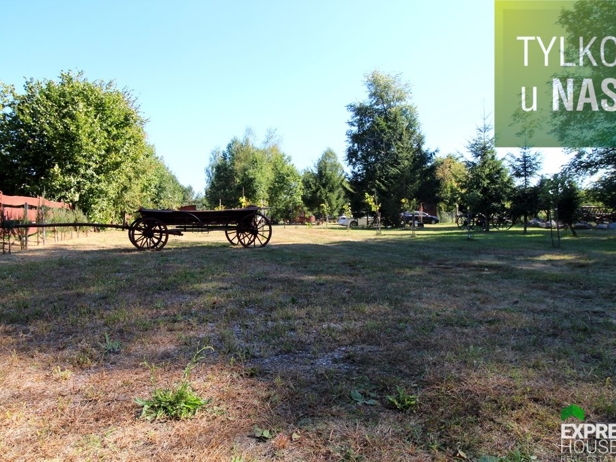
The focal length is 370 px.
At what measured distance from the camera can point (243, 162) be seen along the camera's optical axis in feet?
166

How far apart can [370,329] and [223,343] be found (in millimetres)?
1384

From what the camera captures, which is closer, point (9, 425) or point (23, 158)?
point (9, 425)

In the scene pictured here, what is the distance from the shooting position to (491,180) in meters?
26.4

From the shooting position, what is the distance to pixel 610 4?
60.3ft

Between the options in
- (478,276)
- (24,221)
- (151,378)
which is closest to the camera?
(151,378)

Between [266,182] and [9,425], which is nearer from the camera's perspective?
[9,425]

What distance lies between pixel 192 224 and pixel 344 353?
8421mm

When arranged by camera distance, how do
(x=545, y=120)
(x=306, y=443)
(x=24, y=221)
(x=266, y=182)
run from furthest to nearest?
(x=266, y=182), (x=545, y=120), (x=24, y=221), (x=306, y=443)

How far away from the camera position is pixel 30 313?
13.0ft

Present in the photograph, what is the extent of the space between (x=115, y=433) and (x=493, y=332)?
320cm

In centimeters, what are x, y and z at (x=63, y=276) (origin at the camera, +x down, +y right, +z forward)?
(78, -417, 613)

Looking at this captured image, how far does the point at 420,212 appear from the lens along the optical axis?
131 feet

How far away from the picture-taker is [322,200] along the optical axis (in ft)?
161

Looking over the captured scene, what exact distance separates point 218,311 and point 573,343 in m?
3.43

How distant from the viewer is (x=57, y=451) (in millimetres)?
1722

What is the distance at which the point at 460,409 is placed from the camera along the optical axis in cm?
213

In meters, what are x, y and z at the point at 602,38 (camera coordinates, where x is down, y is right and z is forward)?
(-9.70, 14.84, 18.99)

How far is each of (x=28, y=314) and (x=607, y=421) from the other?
5.09 metres

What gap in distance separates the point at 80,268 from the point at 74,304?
10.5 feet

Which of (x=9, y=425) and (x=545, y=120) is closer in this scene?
(x=9, y=425)

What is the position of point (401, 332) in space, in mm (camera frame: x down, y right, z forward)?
(950, 880, 3468)

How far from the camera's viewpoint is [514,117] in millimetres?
25438
